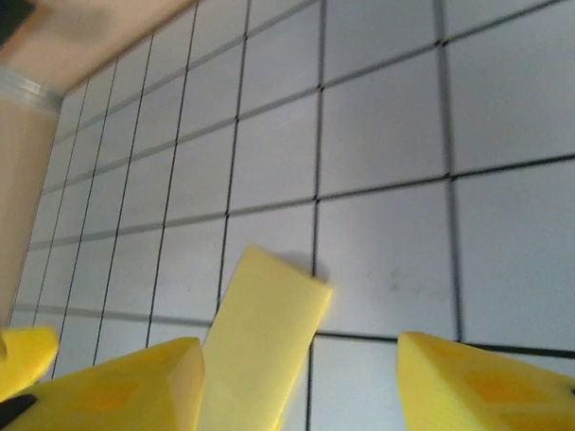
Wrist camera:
I'd like the distance from the camera to the surface at <388, 83>. Report lengths in mm. Answer: 277mm, roughly.
How far does the camera sit from the surface at <173, 328>? Report lengths in mm. Answer: Close to 359mm.
Looking at this photo, would you say the surface at <494, 232> is nearer to the camera than the surface at <220, 150>? (Y/N) Answer: Y
I need to know: is the surface at <21, 261> over 1000mm from the camera? (Y/N) Answer: N
Camera distance of the surface at <299, 21>? Report lengths in mm. Answer: The surface at <299, 21> sits about 356mm away.
Estimate depth: the surface at <235, 305>. Report lengths in mm. Answer: The camera is 316mm from the surface at <235, 305>.
